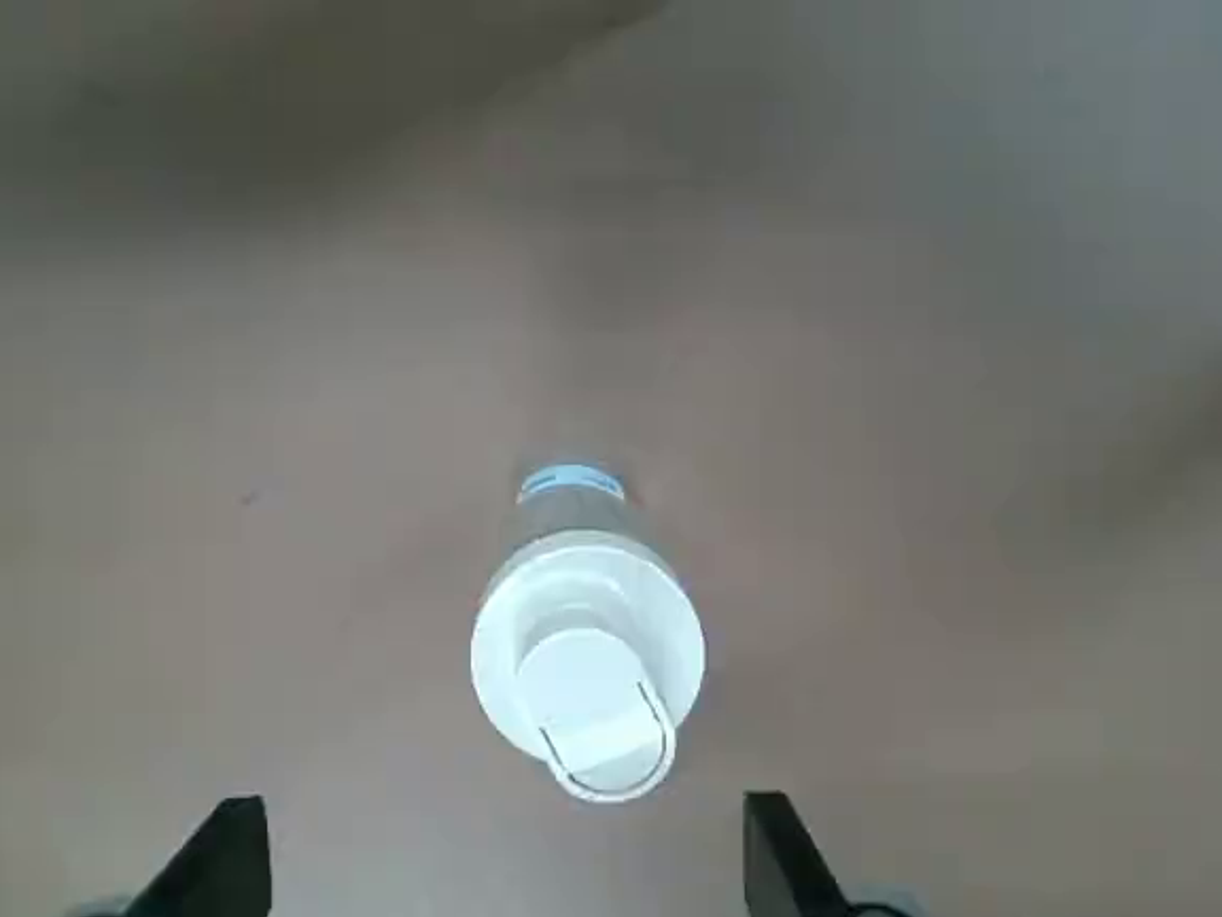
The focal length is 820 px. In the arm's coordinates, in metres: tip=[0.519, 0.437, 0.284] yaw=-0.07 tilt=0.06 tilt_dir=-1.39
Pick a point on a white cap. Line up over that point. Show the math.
White cap: at (586, 642)
Where the gripper would land: (521, 703)
Error right in the picture ≈ 0.015 m
Error up in the picture ≈ 0.025 m
Picture right, in the arm's axes = (cos(yaw), sin(yaw)) = (cos(-0.07), sin(-0.07)) = (0.998, -0.070)
Picture up, in the arm's axes = (-sin(yaw), cos(yaw)) = (0.070, 0.998)
Move = error right × picture right + error up × picture up = 0.015 × (0.998, -0.070) + 0.025 × (0.070, 0.998) = (0.017, 0.024) m
New position = tip + move = (0.519, 0.437) + (0.017, 0.024) = (0.536, 0.461) m
Distance to move = √(0.017² + 0.024²) = 0.029 m
Lined up already (within 0.02 m)? 0.029 ≥ 0.02, so no
